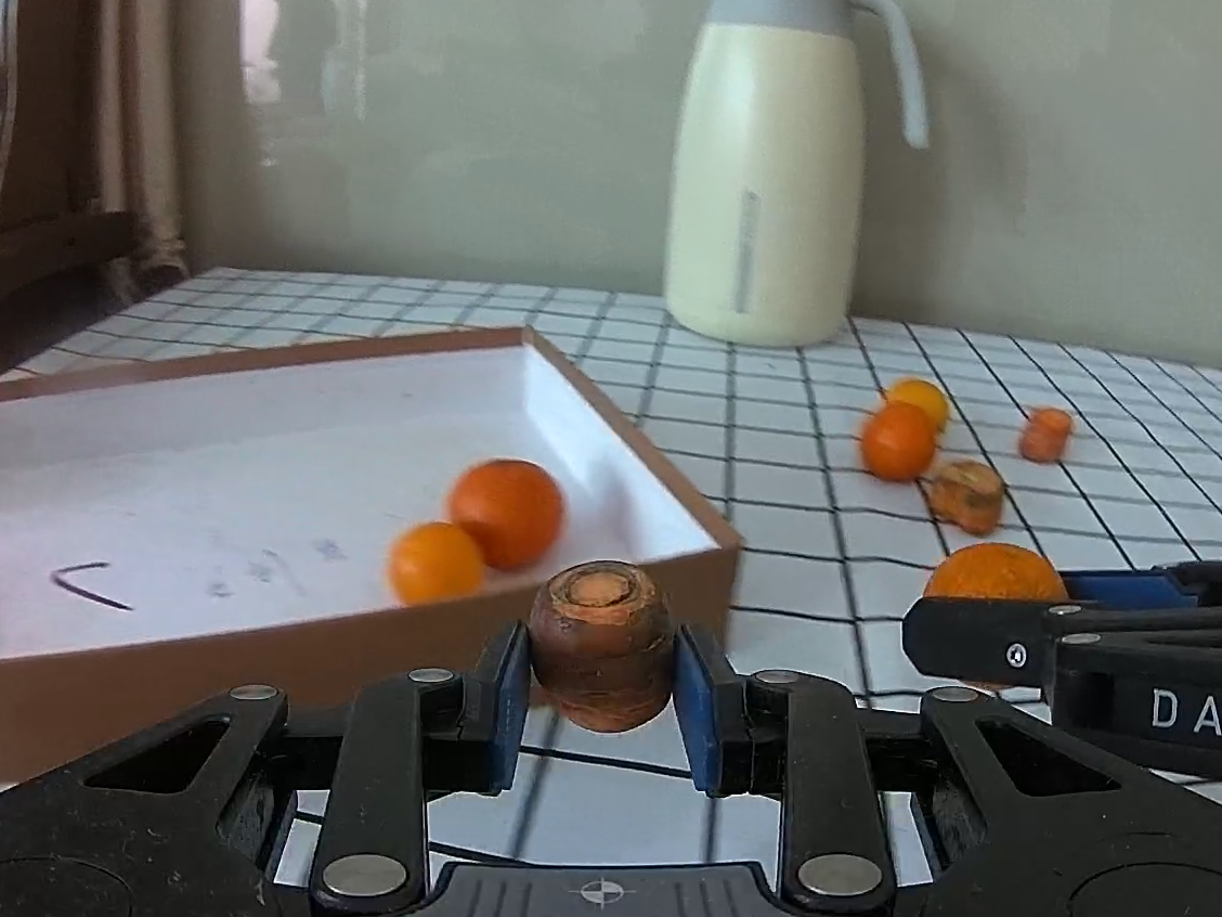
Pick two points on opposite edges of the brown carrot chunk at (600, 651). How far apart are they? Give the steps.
Actual size ~ 3.2 cm
Opposite edges: (600, 562), (600, 732)
Size in the image = 732 - 562 = 170 px
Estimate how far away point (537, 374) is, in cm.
39.2
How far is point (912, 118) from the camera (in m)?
0.477
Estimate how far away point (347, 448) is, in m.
0.366
